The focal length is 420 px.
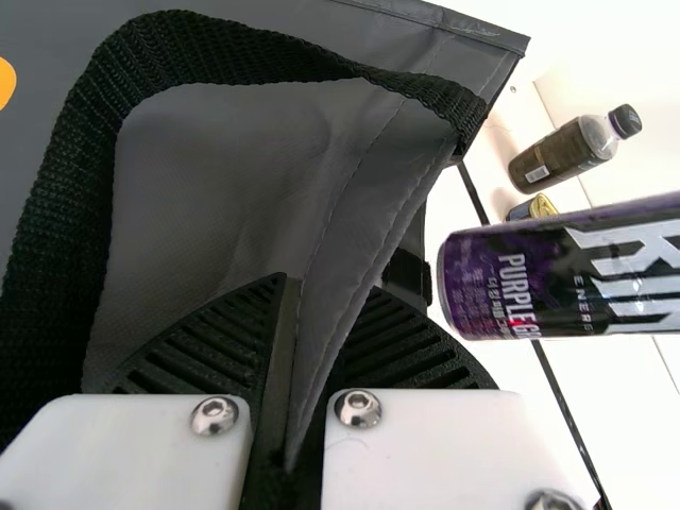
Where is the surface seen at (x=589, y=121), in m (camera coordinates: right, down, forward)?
(0.314, -0.160, 0.518)

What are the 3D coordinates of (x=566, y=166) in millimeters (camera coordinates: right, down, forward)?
(298, -108, 541)

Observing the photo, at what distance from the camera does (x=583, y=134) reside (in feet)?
1.69

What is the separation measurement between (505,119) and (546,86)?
158mm

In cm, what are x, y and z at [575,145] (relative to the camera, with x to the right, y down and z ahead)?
(30.0, -13.2, 52.3)

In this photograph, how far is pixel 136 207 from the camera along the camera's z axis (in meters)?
0.17

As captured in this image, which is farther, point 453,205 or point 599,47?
point 599,47

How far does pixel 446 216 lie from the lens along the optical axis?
499 millimetres

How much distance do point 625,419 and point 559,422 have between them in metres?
0.15

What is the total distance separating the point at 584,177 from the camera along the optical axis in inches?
27.59

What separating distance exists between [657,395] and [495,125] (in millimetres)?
482

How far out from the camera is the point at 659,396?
0.63 metres

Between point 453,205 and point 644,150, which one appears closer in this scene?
point 453,205

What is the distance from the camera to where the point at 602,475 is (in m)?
0.51

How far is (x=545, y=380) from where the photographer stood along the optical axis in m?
0.50

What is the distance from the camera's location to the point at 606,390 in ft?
1.85

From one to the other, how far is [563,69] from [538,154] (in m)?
0.25

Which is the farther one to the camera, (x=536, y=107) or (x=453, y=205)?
(x=536, y=107)

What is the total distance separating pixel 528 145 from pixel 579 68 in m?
0.17

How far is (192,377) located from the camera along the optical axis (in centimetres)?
8.4
